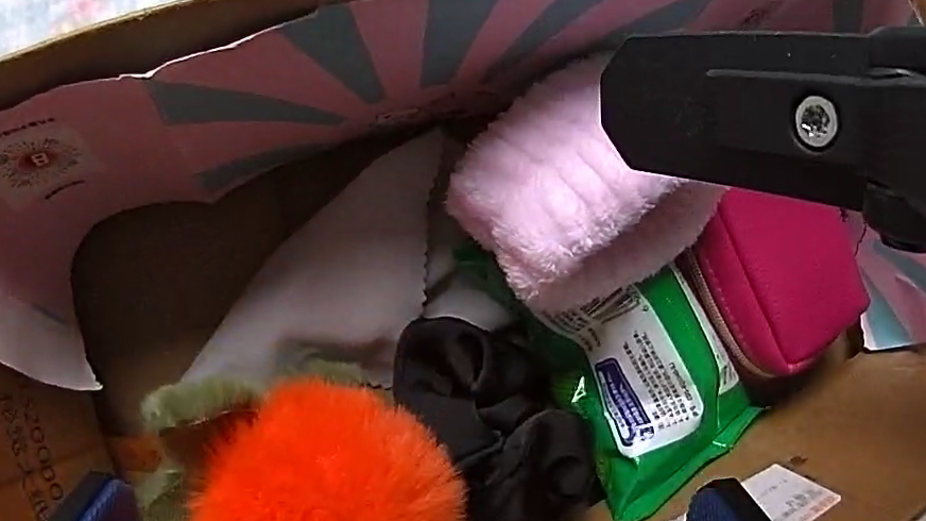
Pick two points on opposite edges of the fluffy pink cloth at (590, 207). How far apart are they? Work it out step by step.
Real size ≈ 6.2 cm
Edge pixels: (507, 110), (649, 276)
Size in the image = √((649 - 507)² + (276 - 110)²) = 218 px
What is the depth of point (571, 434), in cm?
17.5
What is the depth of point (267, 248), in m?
0.204
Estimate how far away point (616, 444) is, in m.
0.194
